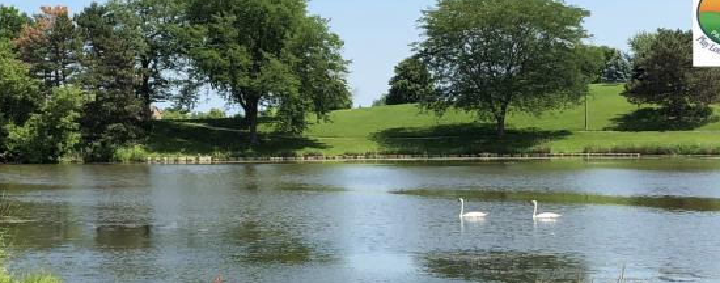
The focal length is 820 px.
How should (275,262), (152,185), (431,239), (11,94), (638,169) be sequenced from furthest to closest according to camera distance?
1. (11,94)
2. (638,169)
3. (152,185)
4. (431,239)
5. (275,262)

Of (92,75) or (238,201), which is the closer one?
(238,201)

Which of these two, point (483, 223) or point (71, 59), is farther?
point (71, 59)

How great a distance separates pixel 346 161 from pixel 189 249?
52235mm

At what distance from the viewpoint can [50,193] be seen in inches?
1609

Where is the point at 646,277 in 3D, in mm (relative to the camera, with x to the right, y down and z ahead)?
(6706, 3177, 19527)

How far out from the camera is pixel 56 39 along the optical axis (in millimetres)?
78105

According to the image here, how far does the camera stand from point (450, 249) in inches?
932

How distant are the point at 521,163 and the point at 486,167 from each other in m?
6.83

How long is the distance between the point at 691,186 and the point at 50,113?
52365mm

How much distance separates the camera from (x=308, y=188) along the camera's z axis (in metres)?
45.0

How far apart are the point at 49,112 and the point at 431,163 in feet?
110

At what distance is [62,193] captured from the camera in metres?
41.0

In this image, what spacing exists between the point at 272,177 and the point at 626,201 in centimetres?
2392

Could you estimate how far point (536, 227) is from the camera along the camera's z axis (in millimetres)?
28340

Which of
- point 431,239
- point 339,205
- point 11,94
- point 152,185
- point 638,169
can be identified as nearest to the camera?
point 431,239

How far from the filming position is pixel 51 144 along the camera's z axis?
71609mm

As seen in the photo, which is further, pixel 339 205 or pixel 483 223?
pixel 339 205

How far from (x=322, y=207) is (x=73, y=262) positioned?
15.1m

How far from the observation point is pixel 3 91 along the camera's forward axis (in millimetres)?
73082

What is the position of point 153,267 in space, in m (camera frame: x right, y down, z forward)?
(-5.09, 3.12, 20.28)

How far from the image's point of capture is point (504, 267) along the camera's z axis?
2057 centimetres

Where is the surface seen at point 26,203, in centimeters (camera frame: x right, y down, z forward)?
(-1432, 267, 3515)
